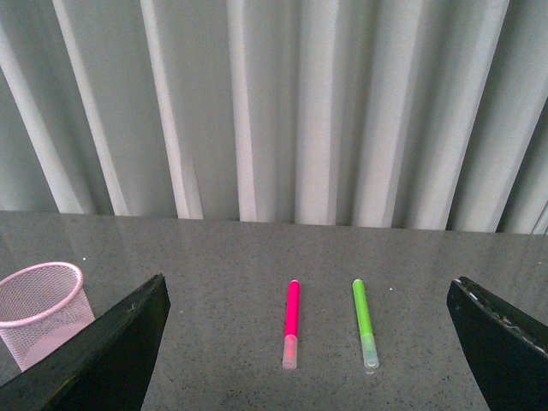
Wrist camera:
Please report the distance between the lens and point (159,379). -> Around 37.1 centimetres.
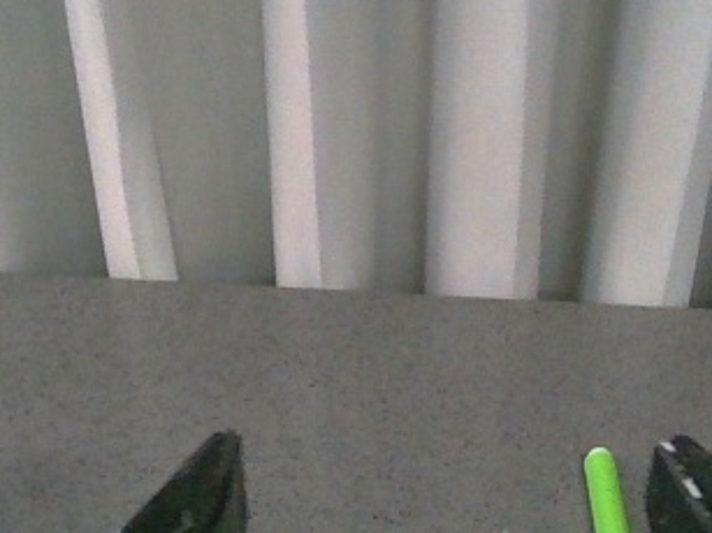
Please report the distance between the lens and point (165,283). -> Around 65.9 centimetres.
